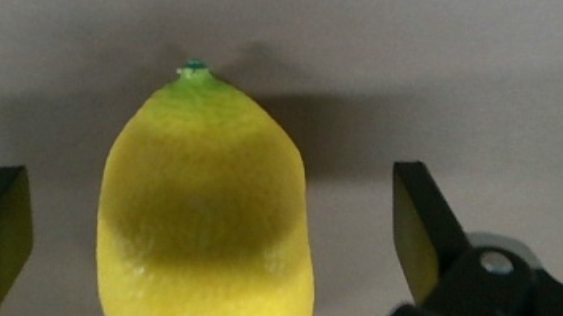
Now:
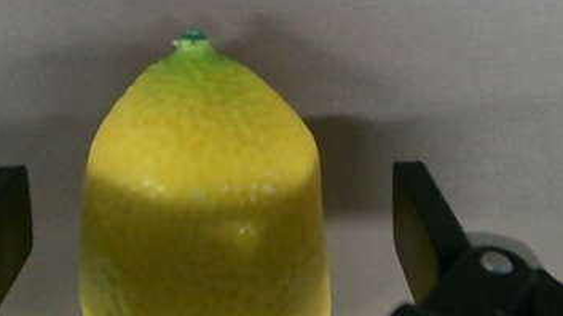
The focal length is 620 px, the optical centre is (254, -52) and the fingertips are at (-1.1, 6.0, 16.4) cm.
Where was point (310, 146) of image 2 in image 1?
[296, 161]
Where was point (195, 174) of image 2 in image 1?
[196, 186]
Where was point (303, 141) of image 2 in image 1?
[291, 157]
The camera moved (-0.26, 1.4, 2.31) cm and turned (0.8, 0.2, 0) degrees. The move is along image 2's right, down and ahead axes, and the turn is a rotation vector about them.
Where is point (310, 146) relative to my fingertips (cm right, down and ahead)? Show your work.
Same point in image 1: (296, 161)
Lens distortion: small
Without the rotation = (296, 161) rotated by (-0.8, -0.2, 0) degrees = (294, 171)
Parallax in y = 171 - 146 = 25 px
Pixels from centre = 171 - (-52) = 223 px
Depth = (focal length * move down - pixels from centre * move ahead) / parallax = (620 * 1.4 - 223 * 2.31) / 25 = (868 - 515.13) / 25 = 352.87 / 25 = 14.1 cm
Right of the camera = (x - centre x) * depth / focal length = (310 - 254) * 14.1 / 620 = 1.3 cm
Down from the camera = (y - centre y) * depth / focal length = (146 - (-52)) * 14.1 / 620 = 4.5 cm
Offset = (right, down, depth) - fingertips = (1.3, 4.5, 14.1) - (-1.1, 6.0, 16.4) = (2.4, -1.5, -2.3) cm
Between the fingers? maybe
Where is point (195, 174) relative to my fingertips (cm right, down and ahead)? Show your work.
Same point in image 1: (196, 186)
Lens distortion: small
Without the rotation = (196, 186) rotated by (-0.8, -0.2, 0) degrees = (193, 196)
Parallax in y = 196 - 174 = 22 px
Pixels from centre = 196 - (-52) = 248 px
Depth = (focal length * move down - pixels from centre * move ahead) / parallax = (620 * 1.4 - 248 * 2.31) / 22 = (868 - 572.88) / 22 = 295.12 / 22 = 13.4 cm
Right of the camera = (x - centre x) * depth / focal length = (195 - 254) * 13.4 / 620 = -1.3 cm
Down from the camera = (y - centre y) * depth / focal length = (174 - (-52)) * 13.4 / 620 = 4.9 cm
Offset = (right, down, depth) - fingertips = (-1.3, 4.9, 13.4) - (-1.1, 6.0, 16.4) = (-0.2, -1.1, -3.0) cm
Between the fingers? maybe
